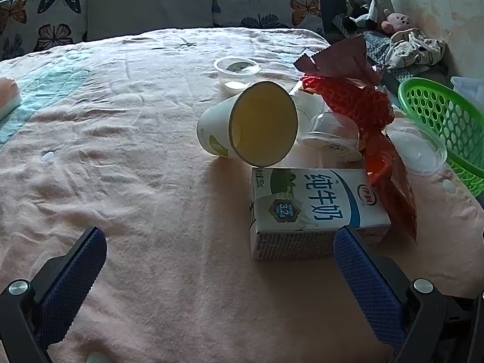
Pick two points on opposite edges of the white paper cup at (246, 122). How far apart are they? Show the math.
True size: about 6.5 cm
Opposite edges: (233, 97), (270, 165)
Apparent size = sqrt((270 - 233)^2 + (165 - 97)^2) = 77 px
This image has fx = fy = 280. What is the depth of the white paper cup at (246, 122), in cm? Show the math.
Depth = focal length * true size / apparent size = 280 * 6.5 / 77 = 23.6 cm
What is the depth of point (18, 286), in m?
0.062
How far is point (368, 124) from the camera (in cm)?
26.0
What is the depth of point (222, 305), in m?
0.180
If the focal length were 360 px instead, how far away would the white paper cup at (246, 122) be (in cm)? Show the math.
Depth = focal length * true size / apparent size = 360 * 6.5 / 77 = 30.4 cm
